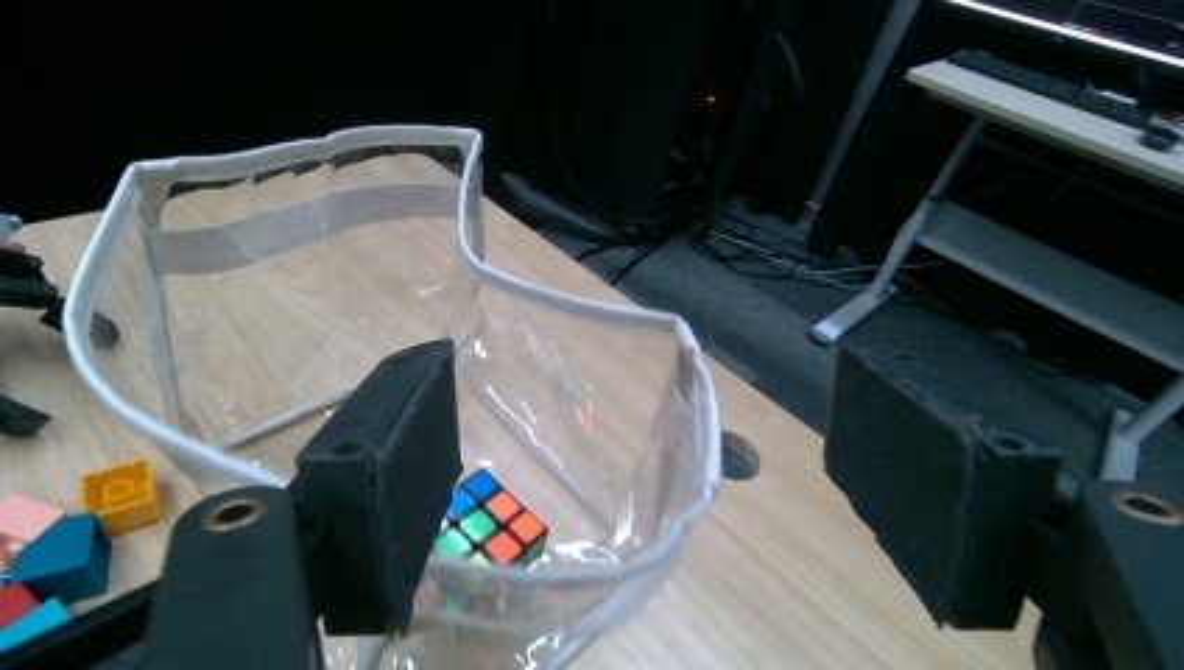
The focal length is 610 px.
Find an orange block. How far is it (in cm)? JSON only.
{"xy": [121, 501], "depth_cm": 33.5}
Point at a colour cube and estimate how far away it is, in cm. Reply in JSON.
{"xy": [490, 534], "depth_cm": 32.4}
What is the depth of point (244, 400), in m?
0.424
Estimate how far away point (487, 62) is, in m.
1.538
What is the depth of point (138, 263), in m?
0.259
